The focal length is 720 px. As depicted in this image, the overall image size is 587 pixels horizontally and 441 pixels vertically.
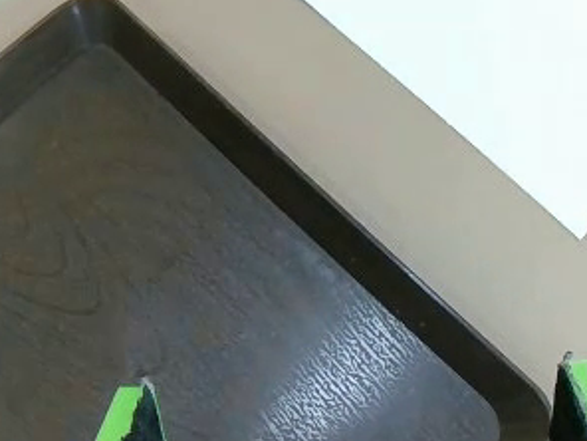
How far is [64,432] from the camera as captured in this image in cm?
37.5

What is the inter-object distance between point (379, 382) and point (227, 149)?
0.16m

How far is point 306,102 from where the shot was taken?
1.448 feet

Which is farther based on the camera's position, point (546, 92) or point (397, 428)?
point (546, 92)

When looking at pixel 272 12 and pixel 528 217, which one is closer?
pixel 528 217

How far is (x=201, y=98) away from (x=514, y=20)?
222 millimetres

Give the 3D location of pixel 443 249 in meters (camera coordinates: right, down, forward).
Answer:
(0.088, 0.018, 0.417)

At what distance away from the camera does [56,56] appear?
432 mm

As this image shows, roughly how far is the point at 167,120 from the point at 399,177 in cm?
14.5

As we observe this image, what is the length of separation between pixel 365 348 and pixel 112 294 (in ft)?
0.48

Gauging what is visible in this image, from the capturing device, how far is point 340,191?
16.74 inches

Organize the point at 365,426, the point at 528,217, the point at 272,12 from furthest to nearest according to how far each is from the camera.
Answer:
the point at 272,12, the point at 528,217, the point at 365,426

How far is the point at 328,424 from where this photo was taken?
38.3cm

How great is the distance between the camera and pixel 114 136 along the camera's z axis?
1.395ft

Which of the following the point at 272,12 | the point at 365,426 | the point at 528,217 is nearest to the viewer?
the point at 365,426

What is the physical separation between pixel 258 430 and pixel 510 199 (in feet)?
0.67

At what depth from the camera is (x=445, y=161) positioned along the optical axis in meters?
0.43

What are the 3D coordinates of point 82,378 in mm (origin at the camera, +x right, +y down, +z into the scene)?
(-118, 89, 384)

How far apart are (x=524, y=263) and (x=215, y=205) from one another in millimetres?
187

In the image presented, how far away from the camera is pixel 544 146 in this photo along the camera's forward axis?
439mm

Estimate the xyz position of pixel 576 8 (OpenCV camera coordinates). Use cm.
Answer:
(20.2, -14.9, 47.1)

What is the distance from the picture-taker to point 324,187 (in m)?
0.43
